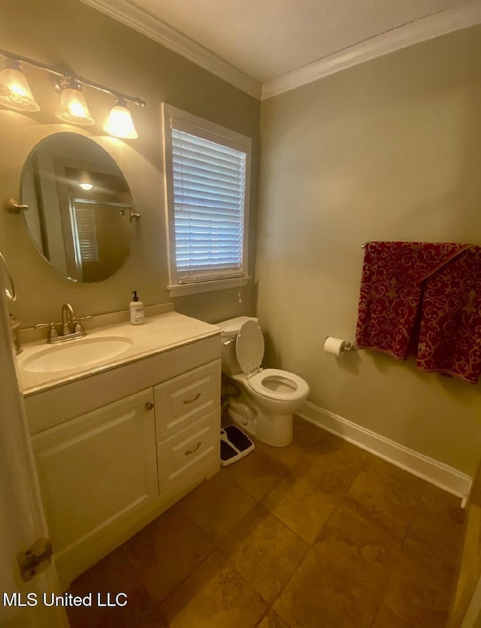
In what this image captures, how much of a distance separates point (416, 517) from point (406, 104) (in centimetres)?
218

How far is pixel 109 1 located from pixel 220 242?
1.27m

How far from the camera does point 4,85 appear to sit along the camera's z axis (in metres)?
1.04

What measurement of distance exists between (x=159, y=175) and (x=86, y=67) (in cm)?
53

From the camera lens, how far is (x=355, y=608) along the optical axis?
1121 millimetres

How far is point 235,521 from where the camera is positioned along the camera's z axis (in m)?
1.44

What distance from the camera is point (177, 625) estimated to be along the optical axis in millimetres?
1060

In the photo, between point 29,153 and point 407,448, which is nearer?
point 29,153

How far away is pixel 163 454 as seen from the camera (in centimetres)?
138

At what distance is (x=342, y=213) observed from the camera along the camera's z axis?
1818mm

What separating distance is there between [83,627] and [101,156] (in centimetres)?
199

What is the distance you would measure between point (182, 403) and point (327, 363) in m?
1.14

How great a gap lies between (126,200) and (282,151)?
1.19 metres

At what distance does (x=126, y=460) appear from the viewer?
124cm

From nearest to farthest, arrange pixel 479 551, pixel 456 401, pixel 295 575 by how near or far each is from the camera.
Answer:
pixel 479 551 < pixel 295 575 < pixel 456 401

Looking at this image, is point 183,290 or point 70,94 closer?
point 70,94

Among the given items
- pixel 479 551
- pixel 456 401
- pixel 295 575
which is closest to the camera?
pixel 479 551

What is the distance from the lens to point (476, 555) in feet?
3.58

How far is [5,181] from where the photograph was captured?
3.83 ft

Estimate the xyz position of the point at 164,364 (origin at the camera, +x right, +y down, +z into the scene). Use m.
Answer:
(-0.35, 0.23, 1.28)

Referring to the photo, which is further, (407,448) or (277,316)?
(277,316)

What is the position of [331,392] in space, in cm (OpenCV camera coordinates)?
(67, 58, 208)

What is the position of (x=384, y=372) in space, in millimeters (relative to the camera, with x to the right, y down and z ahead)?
(921, 373, 1810)
